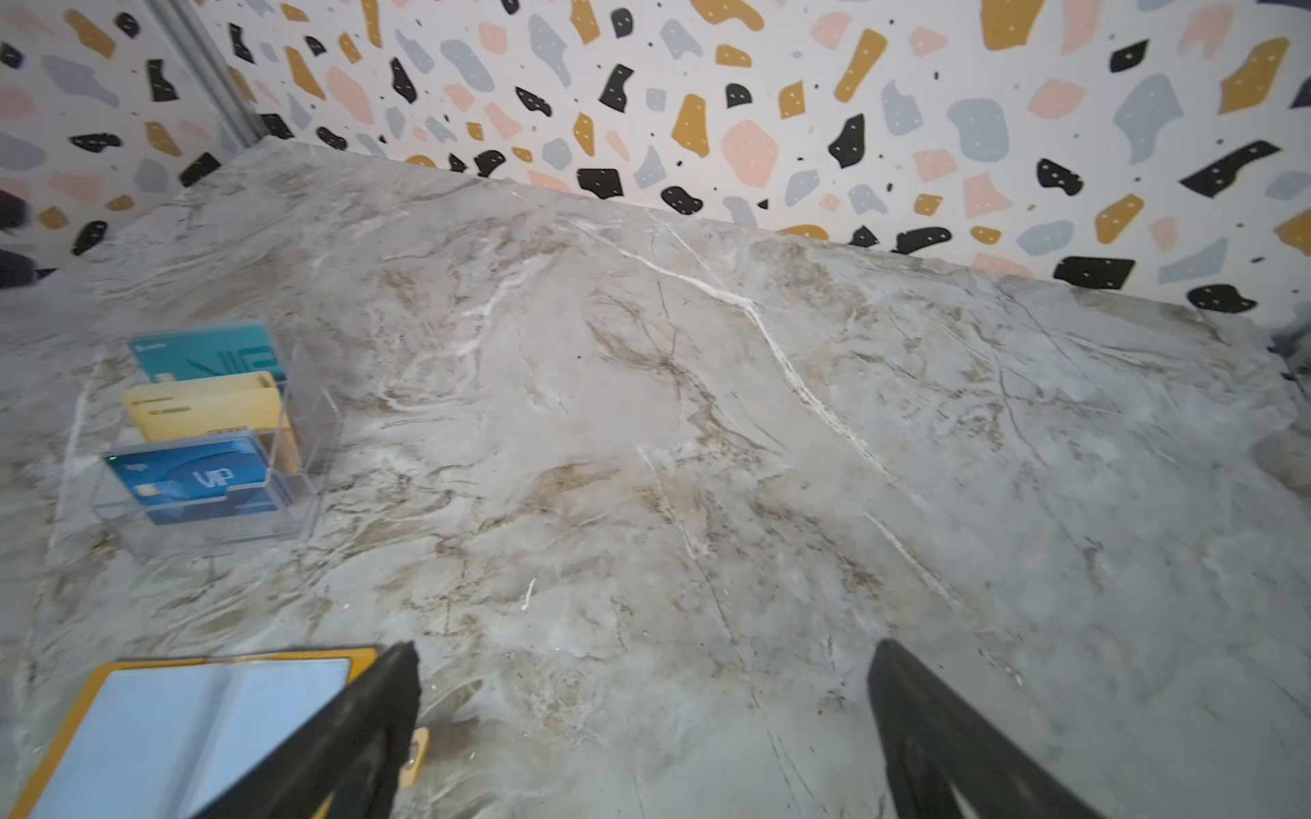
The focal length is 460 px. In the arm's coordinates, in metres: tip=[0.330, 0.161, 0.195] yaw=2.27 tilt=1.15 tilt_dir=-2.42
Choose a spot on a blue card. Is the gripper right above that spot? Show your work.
Blue card: at (220, 351)
Where the gripper would land: (661, 748)
Offset right in the picture ≈ -0.287 m
Offset up in the picture ≈ 0.201 m
Picture right, in the arm's axes = (cos(yaw), sin(yaw)) = (cos(2.27), sin(2.27)) = (-0.644, 0.765)
Picture up, in the arm's axes = (-sin(yaw), cos(yaw)) = (-0.765, -0.644)
Move = offset right × picture right + offset up × picture up = -0.287 × (-0.644, 0.765) + 0.201 × (-0.765, -0.644) = (0.031, -0.349) m
New position = tip + move = (0.330, 0.161) + (0.031, -0.349) = (0.361, -0.188) m
Length of the move = √(0.031² + (-0.349)²) = 0.350 m
Lined up (within 0.02 m)? 0.350 ≥ 0.02, so no
